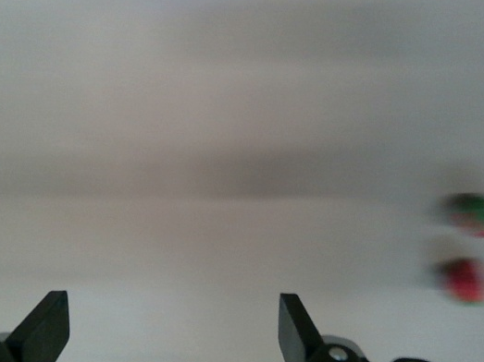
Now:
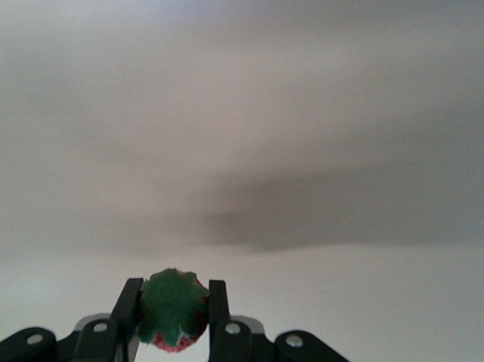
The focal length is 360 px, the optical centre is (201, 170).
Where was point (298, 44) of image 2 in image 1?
[194, 111]
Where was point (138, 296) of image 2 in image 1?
on the gripper
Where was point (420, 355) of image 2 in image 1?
[260, 315]
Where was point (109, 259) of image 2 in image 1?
[50, 235]
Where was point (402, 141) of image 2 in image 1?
[249, 174]
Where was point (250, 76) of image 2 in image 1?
[165, 124]
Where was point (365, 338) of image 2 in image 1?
[226, 302]
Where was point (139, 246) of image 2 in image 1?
[75, 226]
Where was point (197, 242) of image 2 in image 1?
[118, 227]
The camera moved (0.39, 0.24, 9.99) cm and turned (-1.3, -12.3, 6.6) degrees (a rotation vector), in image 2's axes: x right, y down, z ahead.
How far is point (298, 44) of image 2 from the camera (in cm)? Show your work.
Match in image 1: (194, 111)
Lens distortion: small
Without the rotation = (194, 111) rotated by (1.3, 12.3, -6.6) degrees = (265, 98)
Disparity in y = 98 - 44 = 54 px
Pixels from centre = 98 - 170 = -72 px
Depth = (focal length * move down - pixels from centre * move ahead) / disparity = (360 * 0.24 - (-72) * 9.99) / 54 = (86.4 - (-719.28)) / 54 = 805.68 / 54 = 14.9 cm
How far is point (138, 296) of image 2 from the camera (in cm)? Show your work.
Match in image 1: it moves with the camera, so can't triangulate
Estimated depth ~ 14.5 cm
